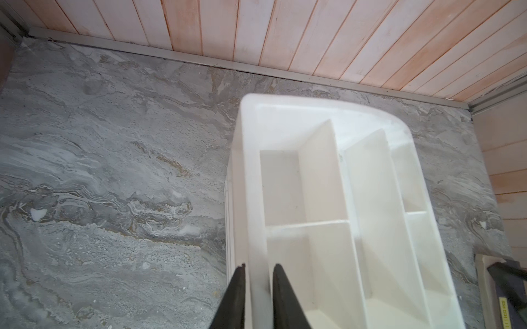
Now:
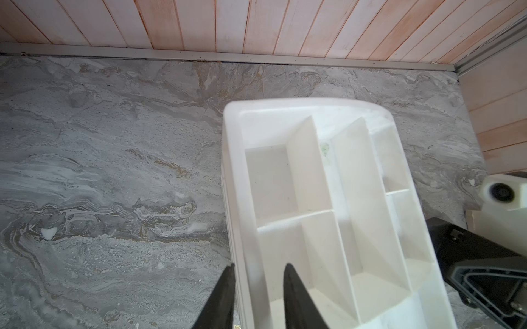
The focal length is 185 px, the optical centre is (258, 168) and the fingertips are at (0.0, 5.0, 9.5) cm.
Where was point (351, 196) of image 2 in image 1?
[364, 213]
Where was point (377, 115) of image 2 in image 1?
[398, 129]
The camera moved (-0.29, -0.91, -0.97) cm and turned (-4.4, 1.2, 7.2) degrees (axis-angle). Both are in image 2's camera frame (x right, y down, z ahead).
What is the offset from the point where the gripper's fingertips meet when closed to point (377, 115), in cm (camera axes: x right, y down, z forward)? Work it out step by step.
Same point in image 1: (398, 129)
Lens distortion: small, but non-square pixels can throw off triangulation
Depth by eye ≈ 17.5 cm
Right of the camera ≈ 11.3 cm
Down from the camera ≈ -4.7 cm
Offset = (right, down, depth) − fingertips = (11.3, -4.7, 17.5) − (0.0, 5.0, 9.5) = (11.3, -9.7, 8.0) cm
Is that point where the fingertips would close? no
